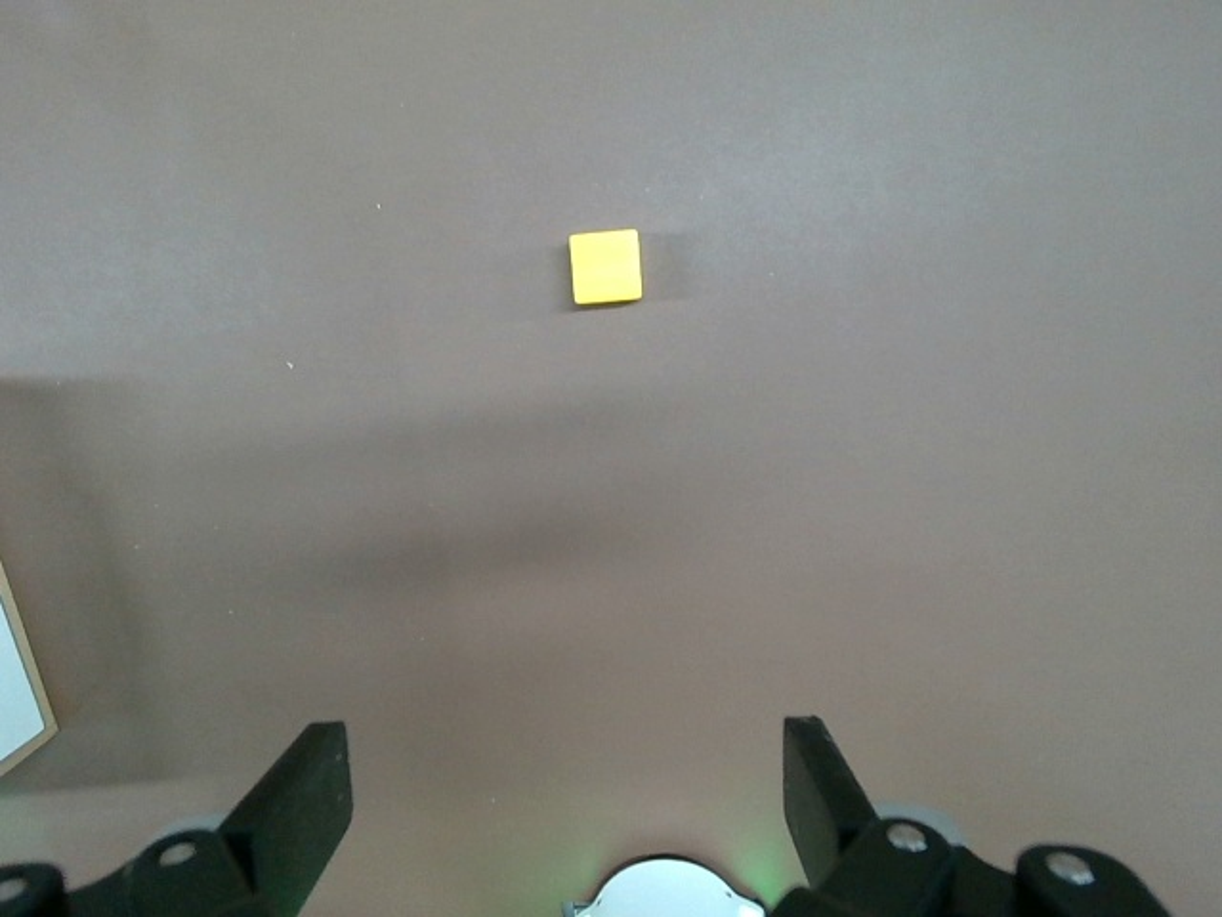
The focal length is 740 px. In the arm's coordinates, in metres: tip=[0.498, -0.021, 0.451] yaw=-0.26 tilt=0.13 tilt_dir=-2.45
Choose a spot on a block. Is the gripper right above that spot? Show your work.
Block: pixel (606, 268)
Going straight down, the gripper lands at: (639, 411)
Error right in the picture ≈ -0.023 m
Error up in the picture ≈ 0.113 m
Picture right, in the arm's axes = (cos(yaw), sin(yaw)) = (cos(-0.26), sin(-0.26)) = (0.966, -0.257)
Picture up, in the arm's axes = (-sin(yaw), cos(yaw)) = (0.257, 0.966)
Move = error right × picture right + error up × picture up = -0.023 × (0.966, -0.257) + 0.113 × (0.257, 0.966) = (0.007, 0.115) m
Target = tip + move = (0.498, -0.021) + (0.007, 0.115) = (0.505, 0.094) m
Distance to move = √(0.007² + 0.115²) = 0.115 m
Lined up (within 0.02 m)? 0.115 ≥ 0.02, so no
